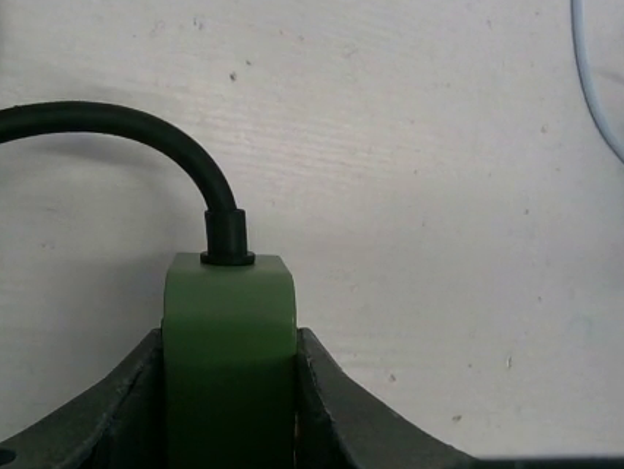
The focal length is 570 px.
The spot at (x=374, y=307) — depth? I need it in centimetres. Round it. Roughly 19 centimetres
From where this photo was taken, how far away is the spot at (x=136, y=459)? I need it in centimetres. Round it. Roughly 10 centimetres
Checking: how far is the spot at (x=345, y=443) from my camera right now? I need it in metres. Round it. Roughly 0.08 metres
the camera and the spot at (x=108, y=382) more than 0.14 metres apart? No
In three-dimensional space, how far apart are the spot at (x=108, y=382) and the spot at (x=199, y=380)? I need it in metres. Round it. Roughly 0.02 metres
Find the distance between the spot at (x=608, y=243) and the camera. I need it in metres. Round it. Roughly 0.23 metres
